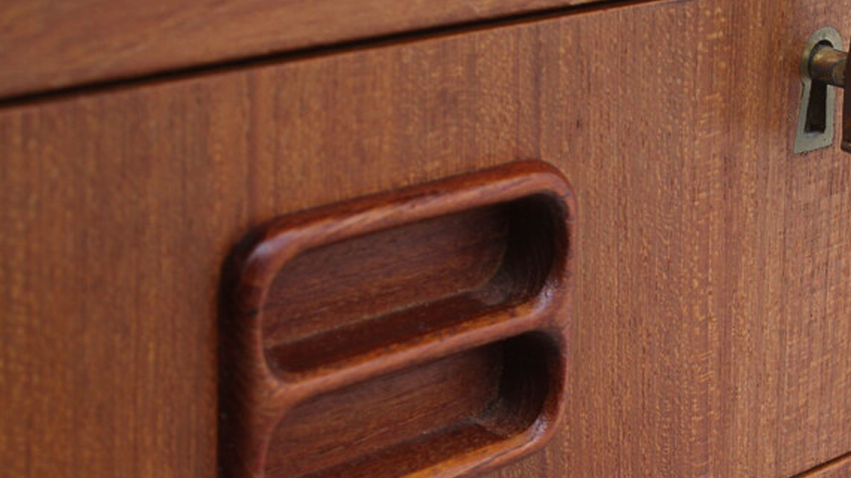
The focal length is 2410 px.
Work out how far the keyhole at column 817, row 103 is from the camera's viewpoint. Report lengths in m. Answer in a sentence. The camera sees the keyhole at column 817, row 103 at a depth of 0.558 metres.
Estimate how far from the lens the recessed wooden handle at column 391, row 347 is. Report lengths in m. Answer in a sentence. The range from the camera to the recessed wooden handle at column 391, row 347 is 0.488 metres.
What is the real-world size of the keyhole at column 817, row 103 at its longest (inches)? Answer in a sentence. The length of the keyhole at column 817, row 103 is about 0.8 inches.
